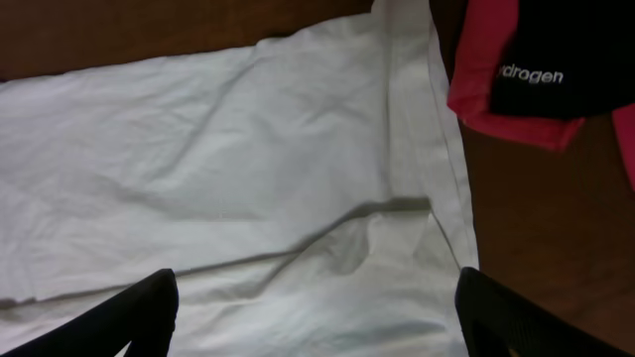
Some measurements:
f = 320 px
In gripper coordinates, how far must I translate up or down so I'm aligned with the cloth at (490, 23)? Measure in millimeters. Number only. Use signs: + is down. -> -77
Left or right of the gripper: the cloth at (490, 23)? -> right
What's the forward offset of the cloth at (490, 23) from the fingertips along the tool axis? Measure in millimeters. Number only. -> 193
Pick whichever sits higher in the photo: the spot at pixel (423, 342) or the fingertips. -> the fingertips
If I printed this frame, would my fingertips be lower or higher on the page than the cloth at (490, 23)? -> lower
